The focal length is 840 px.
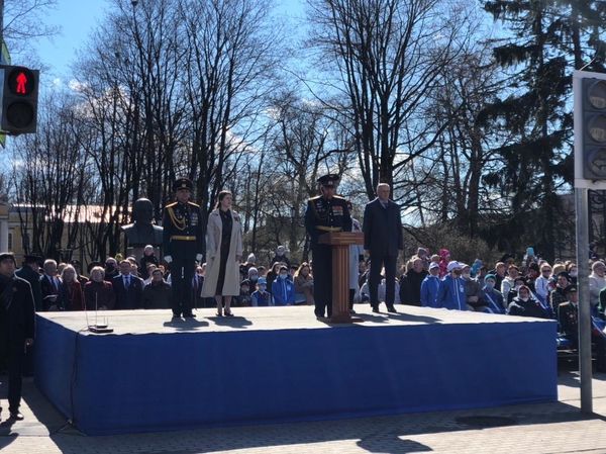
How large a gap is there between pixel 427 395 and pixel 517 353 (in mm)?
1466

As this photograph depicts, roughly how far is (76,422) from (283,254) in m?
12.9

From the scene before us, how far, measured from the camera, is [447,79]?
105 ft

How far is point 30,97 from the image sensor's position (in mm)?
10219

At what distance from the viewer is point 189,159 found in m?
34.6

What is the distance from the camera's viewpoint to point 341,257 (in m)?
10.8

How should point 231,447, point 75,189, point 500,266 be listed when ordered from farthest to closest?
point 75,189 → point 500,266 → point 231,447

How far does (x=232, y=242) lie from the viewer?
1201cm

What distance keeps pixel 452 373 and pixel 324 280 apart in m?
2.08

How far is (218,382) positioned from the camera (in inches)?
378

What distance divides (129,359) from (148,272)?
9094 millimetres

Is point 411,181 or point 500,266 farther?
point 411,181

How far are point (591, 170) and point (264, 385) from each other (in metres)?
4.78

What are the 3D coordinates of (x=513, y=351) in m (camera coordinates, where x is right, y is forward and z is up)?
(2.80, 11.20, -1.65)

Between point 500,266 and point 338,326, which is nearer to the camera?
point 338,326

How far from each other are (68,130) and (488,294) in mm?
27867

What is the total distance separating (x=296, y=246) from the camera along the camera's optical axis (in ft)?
165

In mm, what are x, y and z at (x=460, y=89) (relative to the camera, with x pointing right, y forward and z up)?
(6125, 32875, 5357)

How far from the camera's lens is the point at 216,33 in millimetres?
32500

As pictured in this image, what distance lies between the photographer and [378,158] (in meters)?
32.0

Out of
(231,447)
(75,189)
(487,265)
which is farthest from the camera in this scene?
(75,189)

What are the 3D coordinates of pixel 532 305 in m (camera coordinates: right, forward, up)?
(4.31, 15.81, -1.48)

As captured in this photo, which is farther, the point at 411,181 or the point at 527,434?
the point at 411,181
